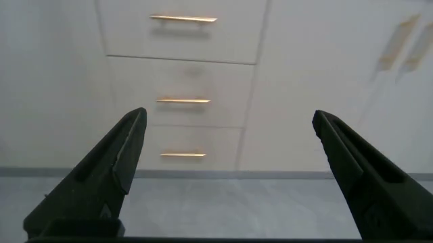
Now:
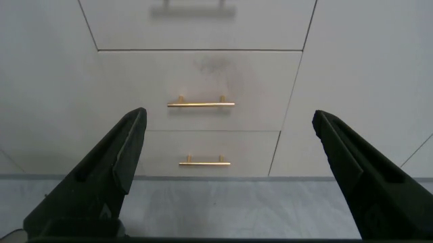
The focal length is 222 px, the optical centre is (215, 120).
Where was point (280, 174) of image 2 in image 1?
[244, 169]
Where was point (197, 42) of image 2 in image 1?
[183, 54]
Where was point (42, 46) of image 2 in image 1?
[67, 49]
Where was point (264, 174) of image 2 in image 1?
[232, 168]
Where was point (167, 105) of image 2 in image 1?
[156, 101]
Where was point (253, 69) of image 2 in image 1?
[221, 76]
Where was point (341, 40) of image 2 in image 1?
[280, 59]
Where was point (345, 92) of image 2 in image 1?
[287, 97]
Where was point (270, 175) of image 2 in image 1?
[236, 169]
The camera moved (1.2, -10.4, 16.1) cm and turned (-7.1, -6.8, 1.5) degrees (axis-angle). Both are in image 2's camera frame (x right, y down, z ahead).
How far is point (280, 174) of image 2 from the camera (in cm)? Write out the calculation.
Match in image 1: (244, 169)
Lens distortion: small
Corrected for the turn = (244, 169) rotated by (7.1, 6.8, -1.5) degrees = (271, 140)
Disparity in y = 140 - 174 = -34 px
Pixels from centre = 140 - 120 = 20 px
Depth = (focal length * move down - pixels from centre * move ahead) / disparity = (222 * (-10.4) - 20 * 16.1) / (-34) = (-2308.8 - 322) / (-34) = -2630.8 / (-34) = 77.4 cm
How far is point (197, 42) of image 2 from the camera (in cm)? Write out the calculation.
Match in image 1: (183, 54)
Lens distortion: small
Corrected for the turn = (183, 54) rotated by (7.1, 6.8, -1.5) degrees = (207, 24)
Disparity in y = 24 - 42 = -18 px
Pixels from centre = 24 - 120 = -96 px
Depth = (focal length * move down - pixels from centre * move ahead) / disparity = (222 * (-10.4) - (-96) * 16.1) / (-18) = (-2308.8 - (-1545.6)) / (-18) = -763.2 / (-18) = 42.4 cm
